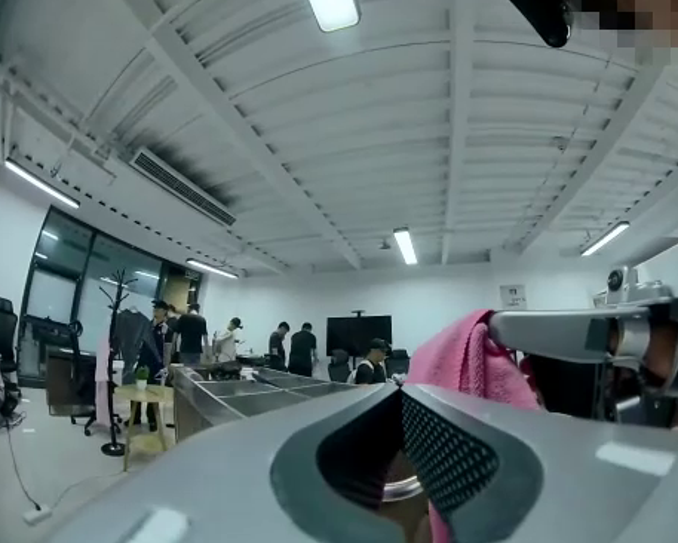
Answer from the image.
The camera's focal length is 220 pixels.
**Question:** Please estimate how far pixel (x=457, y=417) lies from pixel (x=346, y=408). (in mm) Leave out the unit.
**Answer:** 43

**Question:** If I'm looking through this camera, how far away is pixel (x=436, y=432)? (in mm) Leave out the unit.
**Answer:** 69

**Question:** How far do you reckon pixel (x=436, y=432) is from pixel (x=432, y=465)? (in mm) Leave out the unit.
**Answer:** 18

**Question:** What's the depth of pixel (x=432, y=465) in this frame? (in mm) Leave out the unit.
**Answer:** 69

